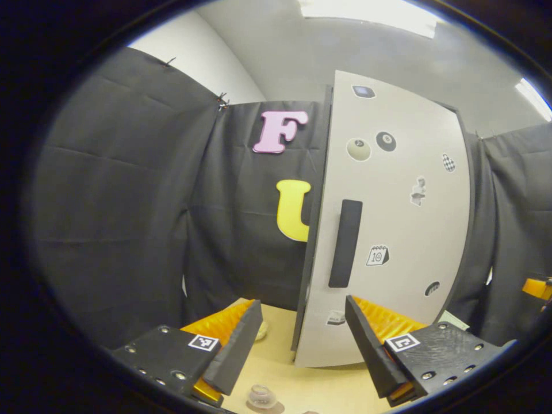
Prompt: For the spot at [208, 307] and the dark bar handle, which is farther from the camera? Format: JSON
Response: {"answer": "spot at [208, 307]"}

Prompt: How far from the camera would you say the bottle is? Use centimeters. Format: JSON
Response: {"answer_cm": null}

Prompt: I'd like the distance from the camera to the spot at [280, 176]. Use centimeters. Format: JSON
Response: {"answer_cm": 94.9}

